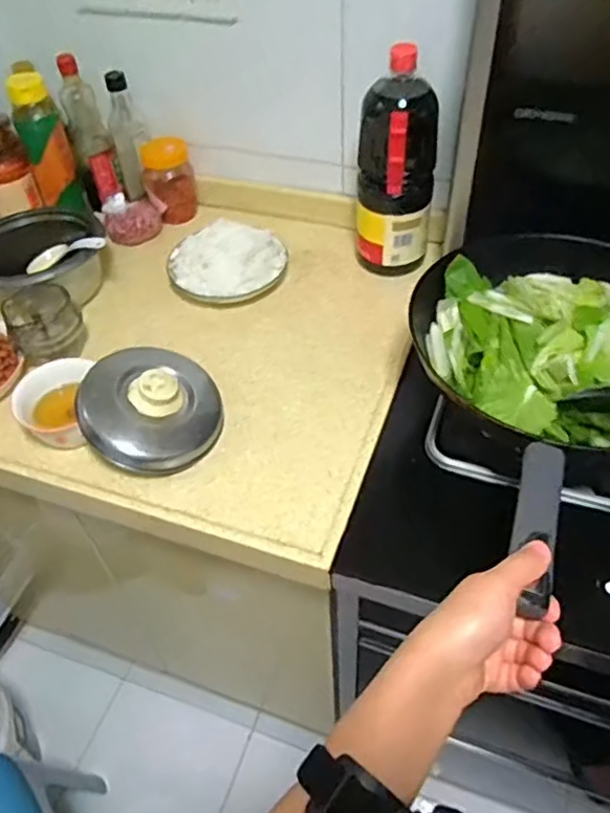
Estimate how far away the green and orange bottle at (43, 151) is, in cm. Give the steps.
Endpoints: (18, 71), (71, 211)
Real span ≈ 22.8 cm
Span in the image = √((71 - 18)² + (211 - 71)²) = 150 px
Focal length ≈ 650 px
Distance from the camera = focal length × real span / span in the image = 650 × 22.8 / 150 = 98.8 cm
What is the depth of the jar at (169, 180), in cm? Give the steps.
Endpoints: (159, 137), (181, 224)
Real span ≈ 14.6 cm
Span in the image = √((181 - 159)² + (224 - 137)²) = 90 px
Distance from the camera = focal length × real span / span in the image = 650 × 14.6 / 90 = 105.4 cm
